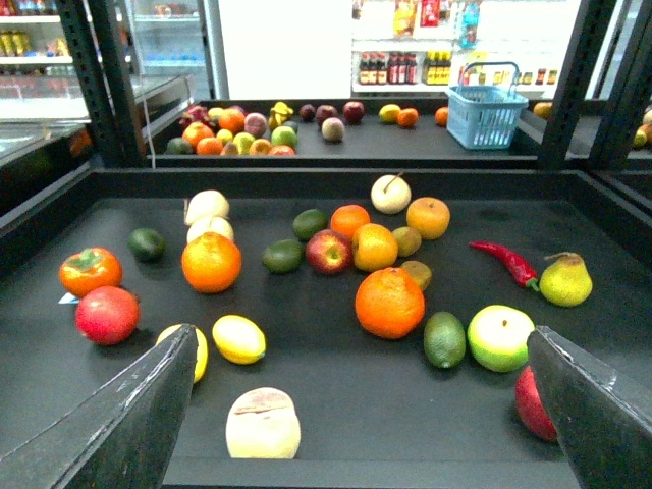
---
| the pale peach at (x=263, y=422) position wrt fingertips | 7.2 cm left, 28.8 cm down and 19.2 cm forward |
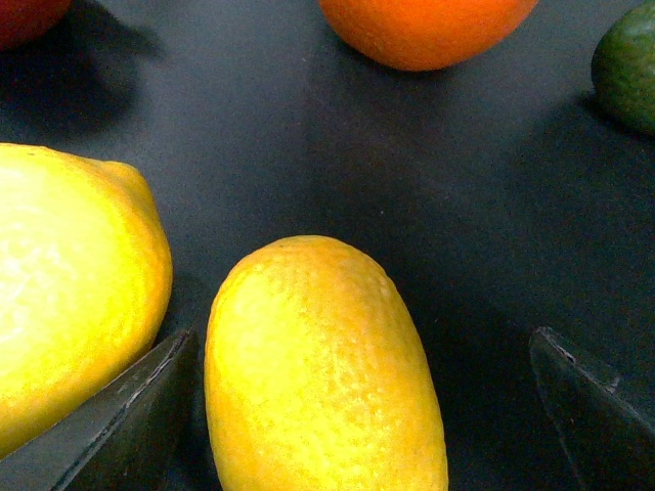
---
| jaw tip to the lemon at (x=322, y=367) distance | 2.6 cm |
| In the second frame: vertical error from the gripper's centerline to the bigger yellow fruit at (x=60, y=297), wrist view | 2.6 cm up |
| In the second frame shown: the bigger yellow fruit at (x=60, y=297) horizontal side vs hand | Left |
